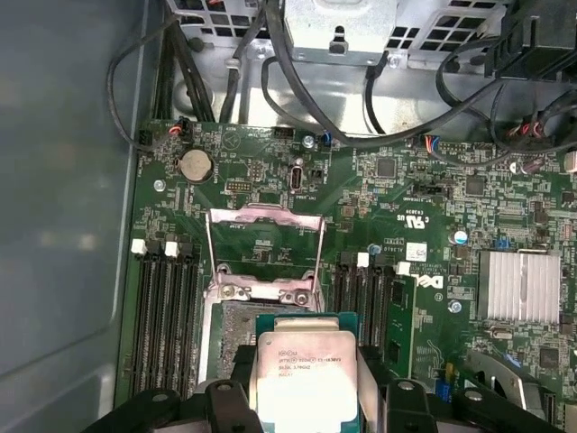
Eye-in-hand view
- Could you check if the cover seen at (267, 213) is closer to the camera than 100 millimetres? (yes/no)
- no
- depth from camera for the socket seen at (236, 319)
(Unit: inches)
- 9 inches or so.
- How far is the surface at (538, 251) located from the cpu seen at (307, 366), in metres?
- My estimate is 0.17 metres.
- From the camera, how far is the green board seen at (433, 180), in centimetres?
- Roughly 23 centimetres.
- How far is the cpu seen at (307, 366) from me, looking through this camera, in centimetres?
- It's about 15 centimetres away.
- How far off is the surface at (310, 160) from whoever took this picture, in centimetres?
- Around 23 centimetres.
